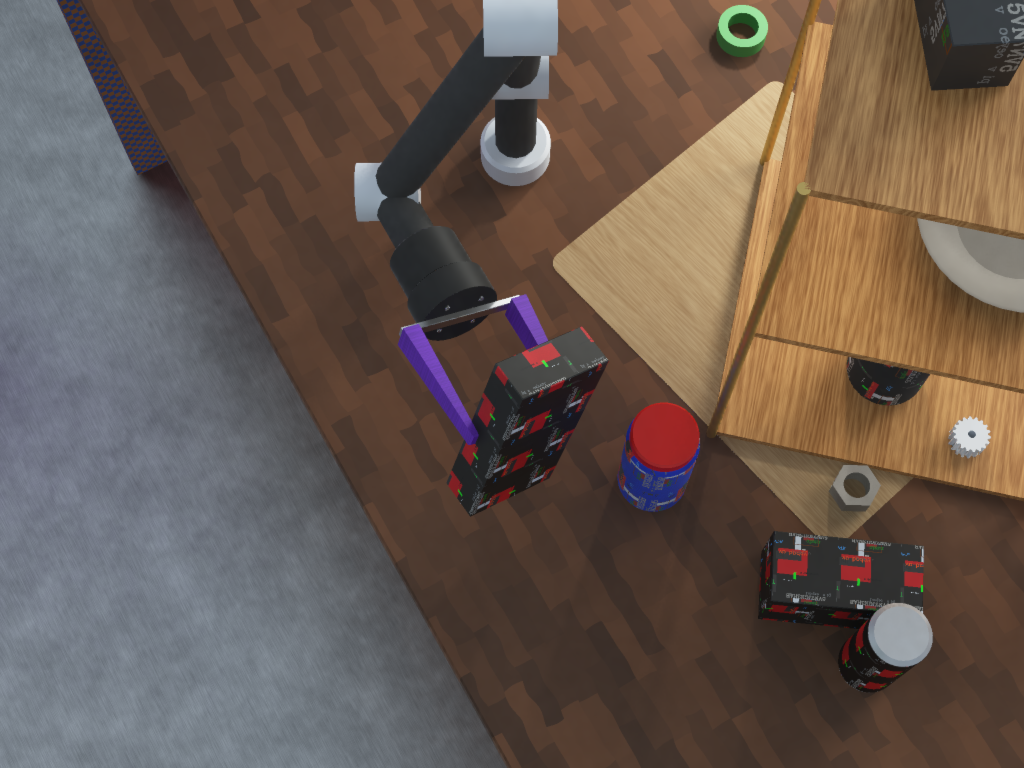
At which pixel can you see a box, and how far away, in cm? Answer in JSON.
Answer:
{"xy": [836, 578], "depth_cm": 137.7}

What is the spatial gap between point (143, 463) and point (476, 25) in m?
0.84

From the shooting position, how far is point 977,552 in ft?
4.80

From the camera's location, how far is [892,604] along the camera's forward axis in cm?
131.2

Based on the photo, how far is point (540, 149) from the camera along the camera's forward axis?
156.8 cm

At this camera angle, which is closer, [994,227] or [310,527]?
[994,227]

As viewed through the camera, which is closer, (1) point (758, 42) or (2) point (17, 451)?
(1) point (758, 42)

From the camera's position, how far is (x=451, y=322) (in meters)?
1.39

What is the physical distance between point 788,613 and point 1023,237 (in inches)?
19.24

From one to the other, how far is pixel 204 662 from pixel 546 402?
38.05 inches

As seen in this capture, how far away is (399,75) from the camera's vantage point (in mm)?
1638

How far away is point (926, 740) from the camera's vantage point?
1.40m

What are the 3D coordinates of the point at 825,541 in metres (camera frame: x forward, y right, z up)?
(1.389, 0.274, -0.138)

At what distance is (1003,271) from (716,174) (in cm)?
39.0

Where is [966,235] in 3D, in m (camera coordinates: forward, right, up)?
(1.291, 0.370, 0.121)

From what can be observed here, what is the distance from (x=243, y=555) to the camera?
212.4 cm

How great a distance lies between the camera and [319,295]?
155.0 centimetres

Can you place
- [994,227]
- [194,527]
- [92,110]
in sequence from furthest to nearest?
[92,110] → [194,527] → [994,227]
